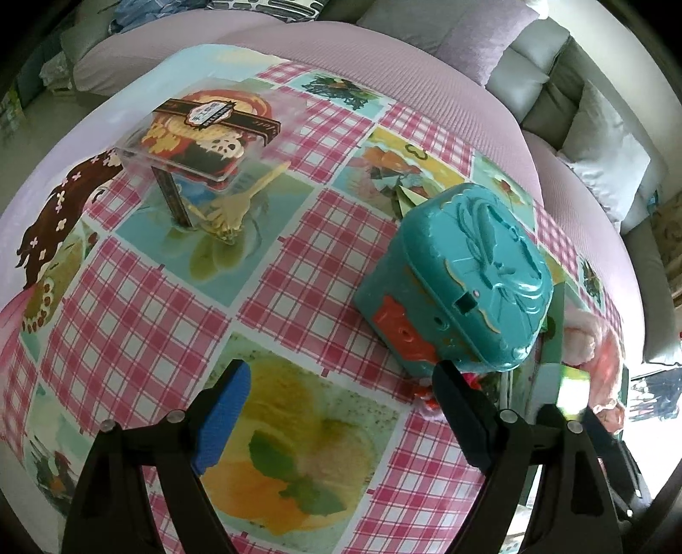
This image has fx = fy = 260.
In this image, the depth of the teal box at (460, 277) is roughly 9 cm.
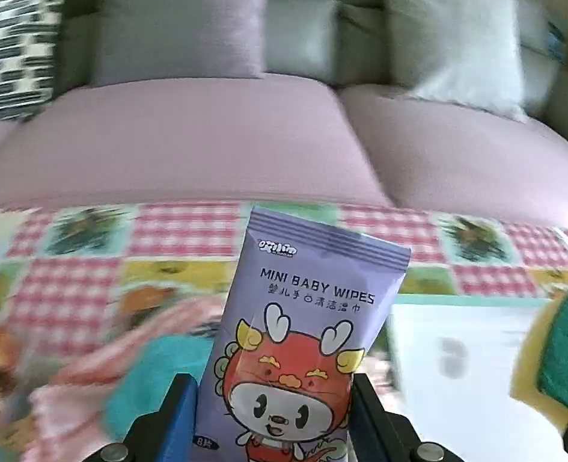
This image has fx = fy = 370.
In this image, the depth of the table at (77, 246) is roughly 38 cm.
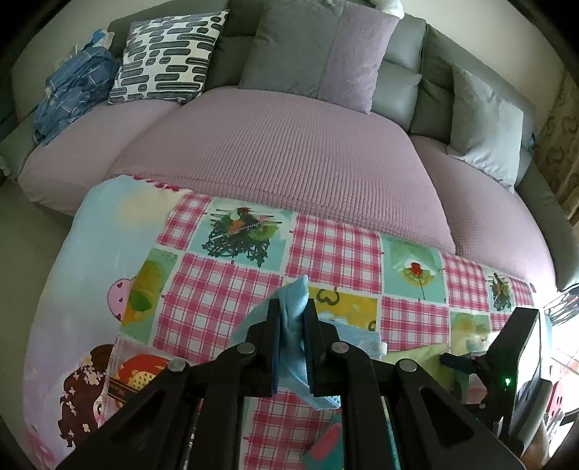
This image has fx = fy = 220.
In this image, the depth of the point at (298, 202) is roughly 33 cm.
